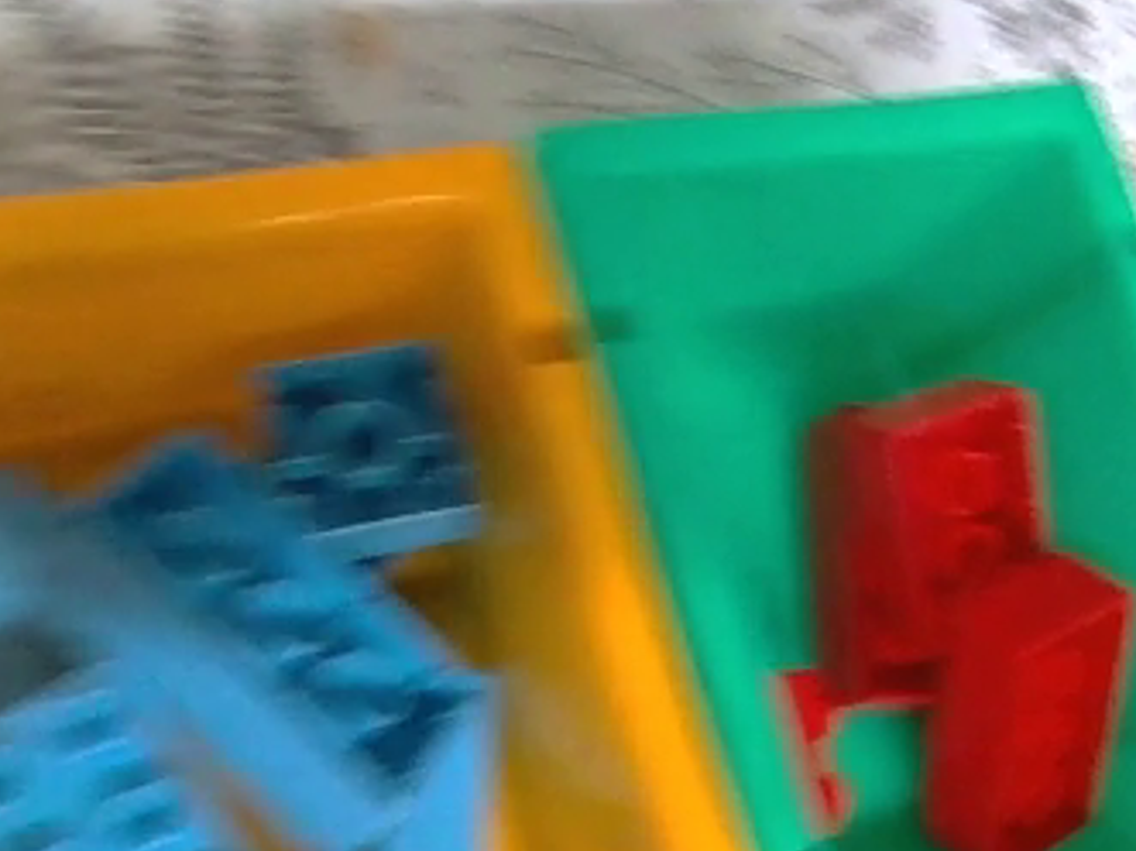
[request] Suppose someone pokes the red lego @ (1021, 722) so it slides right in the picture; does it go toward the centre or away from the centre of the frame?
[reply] away from the centre
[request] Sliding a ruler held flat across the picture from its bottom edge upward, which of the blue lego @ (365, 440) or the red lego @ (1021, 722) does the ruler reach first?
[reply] the red lego
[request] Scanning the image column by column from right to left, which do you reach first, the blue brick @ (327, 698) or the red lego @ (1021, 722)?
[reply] the red lego
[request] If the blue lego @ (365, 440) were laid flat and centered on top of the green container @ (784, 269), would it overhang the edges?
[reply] no
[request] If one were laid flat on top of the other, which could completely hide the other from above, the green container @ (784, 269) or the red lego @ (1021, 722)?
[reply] the green container
